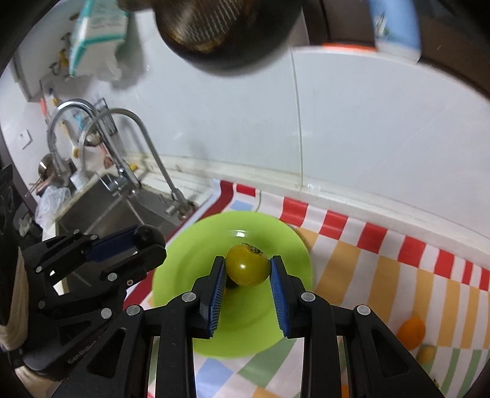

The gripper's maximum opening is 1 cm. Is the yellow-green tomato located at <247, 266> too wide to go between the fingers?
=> Yep
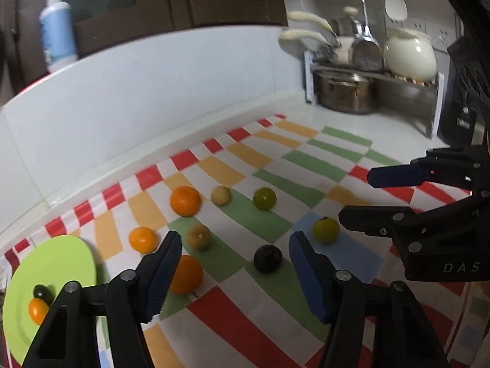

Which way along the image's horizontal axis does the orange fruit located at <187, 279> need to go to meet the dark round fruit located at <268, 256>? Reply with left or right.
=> Right
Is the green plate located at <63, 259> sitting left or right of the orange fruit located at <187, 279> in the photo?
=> Left
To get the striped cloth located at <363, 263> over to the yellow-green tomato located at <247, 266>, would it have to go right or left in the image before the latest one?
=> Left
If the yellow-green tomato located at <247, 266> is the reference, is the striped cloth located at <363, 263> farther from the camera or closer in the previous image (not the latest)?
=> Farther
